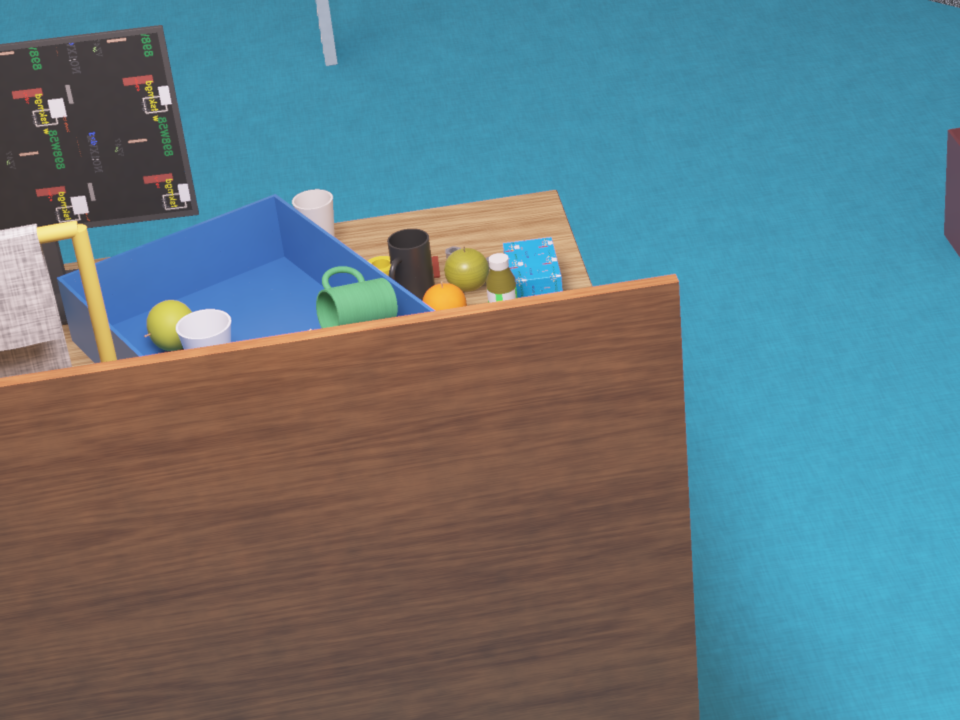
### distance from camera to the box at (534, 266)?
319 cm

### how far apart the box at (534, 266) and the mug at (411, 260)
20 cm

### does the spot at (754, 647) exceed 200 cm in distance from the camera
yes

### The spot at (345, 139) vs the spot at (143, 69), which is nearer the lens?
the spot at (143, 69)

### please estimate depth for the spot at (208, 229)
331 cm

